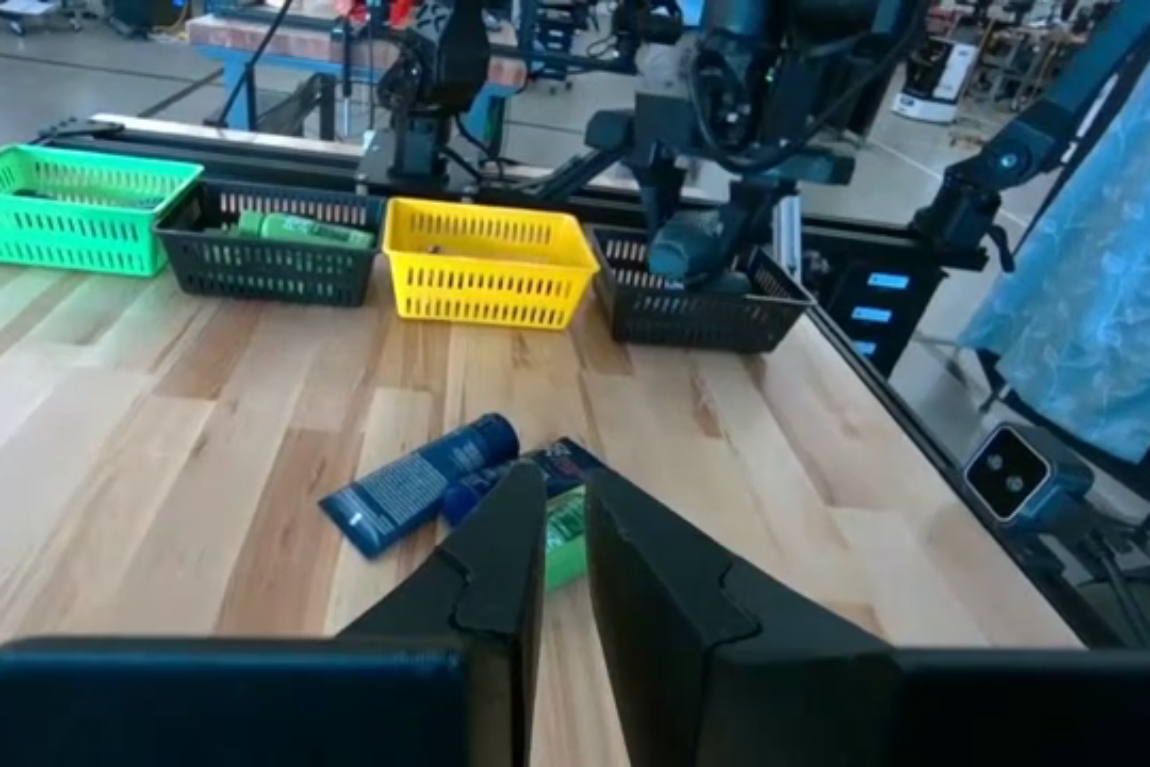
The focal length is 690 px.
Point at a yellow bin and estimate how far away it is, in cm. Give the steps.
Position in the image: (493, 265)
Edges: (387, 256), (593, 276)
Apparent span = √((593 - 387)² + (276 - 256)²) = 207 px
Actual span ≈ 14.4 cm
Depth = focal length · actual span / apparent span = 690 · 14.4 / 207 = 48.0 cm
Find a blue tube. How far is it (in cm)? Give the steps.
Position in the image: (384, 503)
Edges: (344, 530), (514, 433)
Apparent span = √((514 - 344)² + (530 - 433)²) = 196 px
Actual span ≈ 10.1 cm
Depth = focal length · actual span / apparent span = 690 · 10.1 / 196 = 35.6 cm
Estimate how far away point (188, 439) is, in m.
0.370
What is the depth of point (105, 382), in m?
0.401
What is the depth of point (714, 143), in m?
0.432
